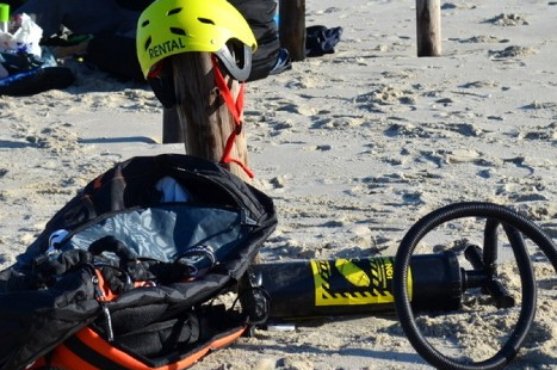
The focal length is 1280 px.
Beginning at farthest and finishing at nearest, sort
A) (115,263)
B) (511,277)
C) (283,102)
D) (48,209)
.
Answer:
1. (283,102)
2. (48,209)
3. (511,277)
4. (115,263)

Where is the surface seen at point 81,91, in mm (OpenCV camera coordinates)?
(-1106, -525, 7140)

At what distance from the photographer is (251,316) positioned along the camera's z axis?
11.9 ft

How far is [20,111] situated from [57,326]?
12.4 feet

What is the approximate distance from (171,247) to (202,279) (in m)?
0.32

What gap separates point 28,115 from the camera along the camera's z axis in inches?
262

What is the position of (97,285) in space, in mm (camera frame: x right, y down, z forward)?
(-461, 256, 3254)

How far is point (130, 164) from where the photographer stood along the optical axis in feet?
13.0

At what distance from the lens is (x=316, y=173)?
17.5 ft

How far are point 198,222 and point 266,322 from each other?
14.4 inches

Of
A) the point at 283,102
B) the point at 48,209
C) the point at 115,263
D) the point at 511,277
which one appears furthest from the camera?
the point at 283,102

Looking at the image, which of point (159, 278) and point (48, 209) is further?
point (48, 209)

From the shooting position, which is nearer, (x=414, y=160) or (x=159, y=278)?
(x=159, y=278)

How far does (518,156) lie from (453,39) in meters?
2.65

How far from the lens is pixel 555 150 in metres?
5.43

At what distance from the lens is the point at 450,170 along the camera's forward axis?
5.23 metres

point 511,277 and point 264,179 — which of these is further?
point 264,179

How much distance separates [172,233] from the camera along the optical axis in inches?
150

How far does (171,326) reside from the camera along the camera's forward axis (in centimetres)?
347

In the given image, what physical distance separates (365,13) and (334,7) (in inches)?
14.6

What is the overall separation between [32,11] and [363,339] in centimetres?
461

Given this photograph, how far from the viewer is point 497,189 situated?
495 cm

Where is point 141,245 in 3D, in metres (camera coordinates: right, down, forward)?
(-0.40, 0.18, 3.75)
